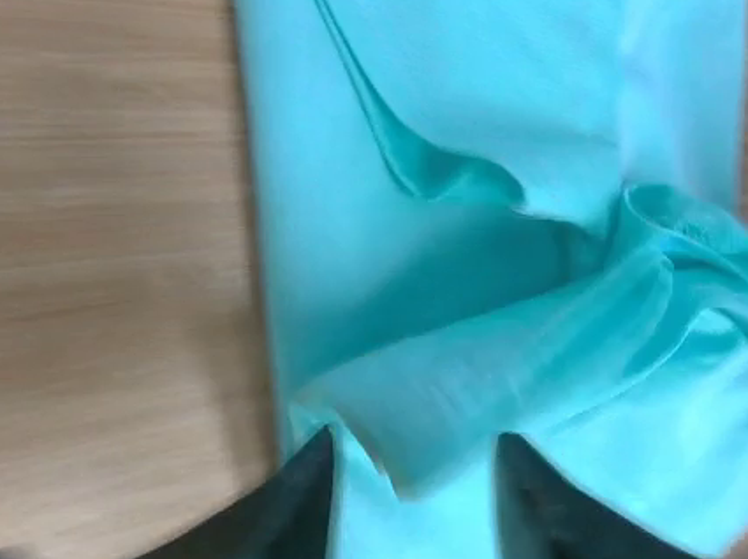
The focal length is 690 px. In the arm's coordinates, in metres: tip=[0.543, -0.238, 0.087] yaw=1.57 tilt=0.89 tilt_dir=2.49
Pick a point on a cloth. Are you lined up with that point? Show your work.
Cloth: at (479, 109)
Going straight down, the gripper lands at: (388, 431)
Error right in the image ≈ 0.058 m
Error up in the image ≈ 0.079 m
Image right, in the arm's axes = (cos(yaw), sin(yaw)) = (cos(1.57), sin(1.57)) = (0.001, 1.000)
Image up, in the arm's axes = (-sin(yaw), cos(yaw)) = (-1.000, 0.001)
Move = error right * image right + error up * image up = 0.058 * (0.001, 1.000) + 0.079 * (-1.000, 0.001) = (-0.079, 0.058) m
Goal = tip + move = (0.543, -0.238) + (-0.079, 0.058) = (0.464, -0.180) m
Length of the move = sqrt((-0.079)^2 + 0.058^2) = 0.098 m
Lined up (within 0.02 m)? 0.098 >= 0.02, so no
